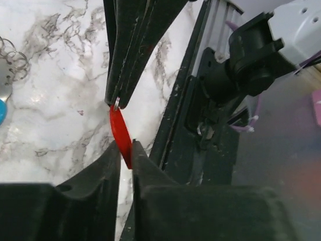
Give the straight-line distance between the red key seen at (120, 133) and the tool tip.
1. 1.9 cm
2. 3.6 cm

1

